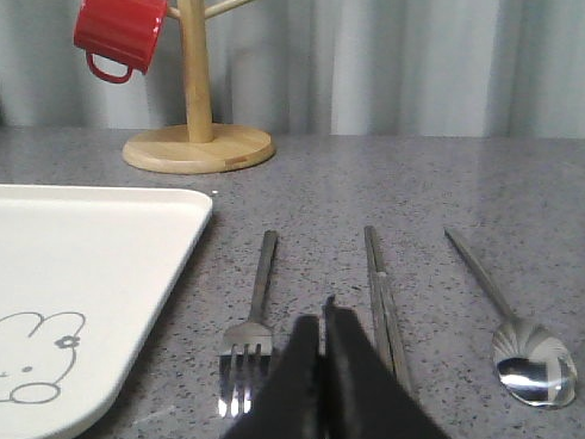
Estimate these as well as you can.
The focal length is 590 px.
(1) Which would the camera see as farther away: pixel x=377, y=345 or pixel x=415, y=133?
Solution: pixel x=415, y=133
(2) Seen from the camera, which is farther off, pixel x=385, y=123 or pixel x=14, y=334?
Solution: pixel x=385, y=123
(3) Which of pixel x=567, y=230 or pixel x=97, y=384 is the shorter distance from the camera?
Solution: pixel x=97, y=384
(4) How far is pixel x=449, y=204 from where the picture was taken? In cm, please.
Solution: 46.9
